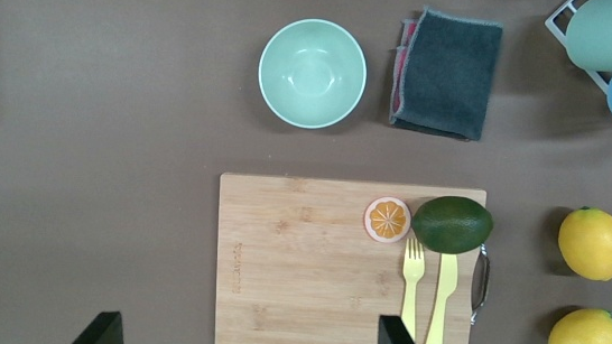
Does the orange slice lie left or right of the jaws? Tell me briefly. Confirmed: right.
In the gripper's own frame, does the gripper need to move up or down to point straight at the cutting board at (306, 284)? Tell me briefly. You'd move down.
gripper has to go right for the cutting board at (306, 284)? Yes
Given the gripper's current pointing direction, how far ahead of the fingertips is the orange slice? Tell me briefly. Looks like 36.4 cm.
